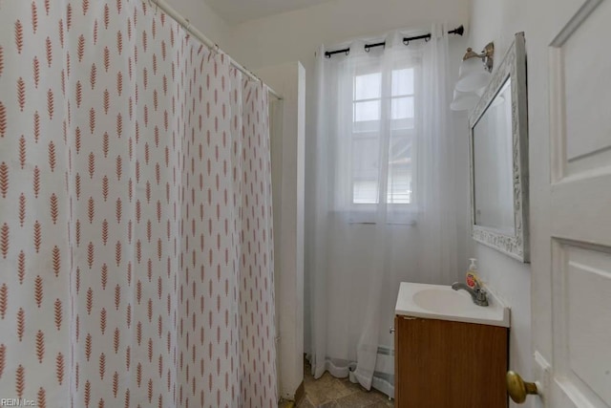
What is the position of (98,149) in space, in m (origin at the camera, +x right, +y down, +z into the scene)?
(-0.51, -0.14, 0.66)

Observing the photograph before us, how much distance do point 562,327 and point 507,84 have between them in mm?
822

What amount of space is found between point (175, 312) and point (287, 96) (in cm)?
135

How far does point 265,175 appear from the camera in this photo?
1.45 m

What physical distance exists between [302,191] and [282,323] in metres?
0.82

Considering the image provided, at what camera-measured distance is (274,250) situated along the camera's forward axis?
1675 mm

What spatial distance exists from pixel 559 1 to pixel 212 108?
1043 mm

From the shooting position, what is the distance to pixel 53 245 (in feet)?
1.72

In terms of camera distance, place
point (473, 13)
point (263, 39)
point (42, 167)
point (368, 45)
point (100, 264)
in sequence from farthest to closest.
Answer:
point (263, 39) → point (368, 45) → point (473, 13) → point (100, 264) → point (42, 167)

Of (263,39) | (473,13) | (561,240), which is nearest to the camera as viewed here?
(561,240)

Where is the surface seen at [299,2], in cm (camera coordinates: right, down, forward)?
(-5, -153, 202)

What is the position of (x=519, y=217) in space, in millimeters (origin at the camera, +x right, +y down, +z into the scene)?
(641, 40, 798)

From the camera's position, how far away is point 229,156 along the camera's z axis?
1.11 m

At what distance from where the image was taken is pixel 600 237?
0.34 metres

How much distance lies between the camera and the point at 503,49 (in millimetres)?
1021

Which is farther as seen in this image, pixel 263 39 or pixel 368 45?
pixel 263 39

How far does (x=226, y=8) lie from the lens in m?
2.10

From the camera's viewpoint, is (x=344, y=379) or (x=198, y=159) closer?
(x=198, y=159)

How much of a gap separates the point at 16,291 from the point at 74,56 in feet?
1.76

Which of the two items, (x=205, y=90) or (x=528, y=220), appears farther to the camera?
(x=205, y=90)

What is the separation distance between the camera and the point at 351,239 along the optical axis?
1913 mm

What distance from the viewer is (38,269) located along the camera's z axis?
0.51m

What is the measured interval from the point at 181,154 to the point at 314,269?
1306 millimetres
